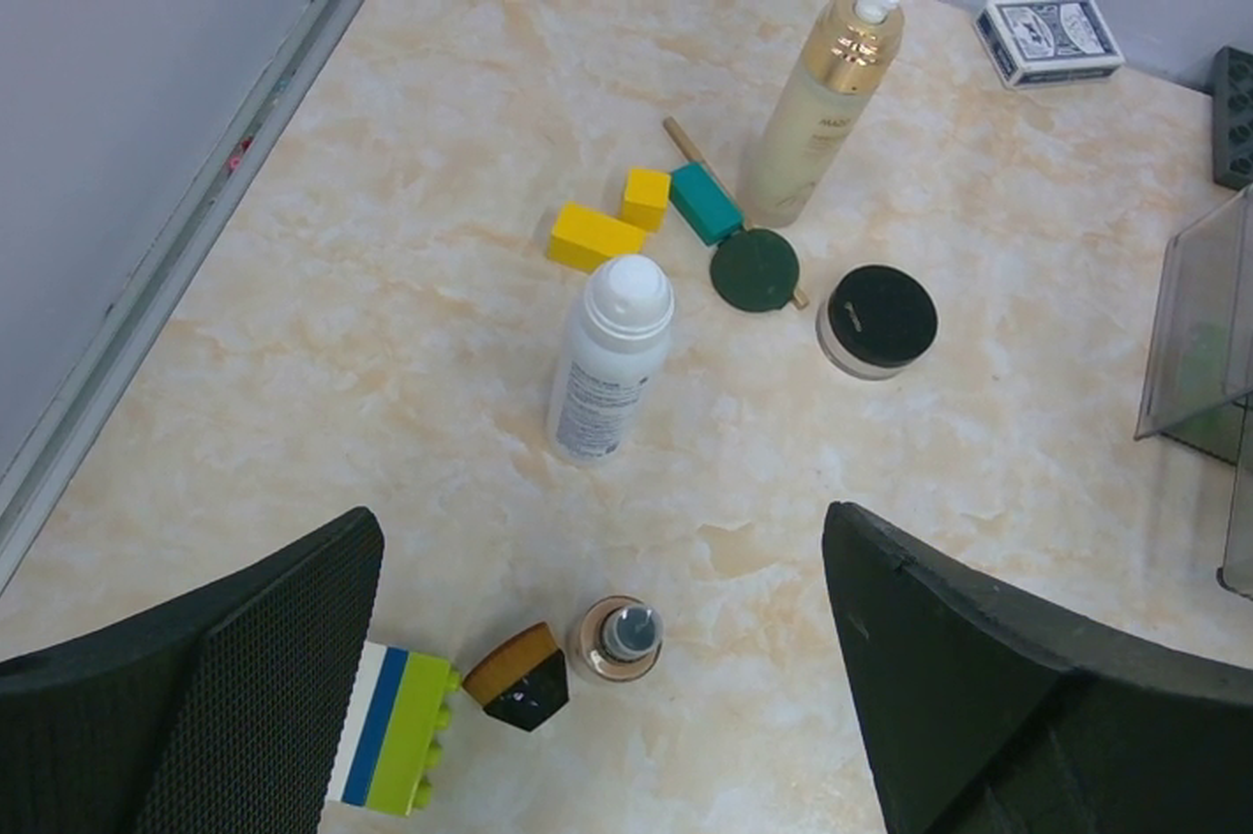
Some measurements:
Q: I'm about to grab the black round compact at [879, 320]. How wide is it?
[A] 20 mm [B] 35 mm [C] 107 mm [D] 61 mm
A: D
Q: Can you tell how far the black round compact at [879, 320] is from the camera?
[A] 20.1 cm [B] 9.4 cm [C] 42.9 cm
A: C
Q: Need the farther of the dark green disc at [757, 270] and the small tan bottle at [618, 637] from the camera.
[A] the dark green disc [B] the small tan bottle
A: A
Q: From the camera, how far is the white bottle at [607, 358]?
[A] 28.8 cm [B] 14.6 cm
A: A
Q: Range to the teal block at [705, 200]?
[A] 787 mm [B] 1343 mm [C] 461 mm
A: C
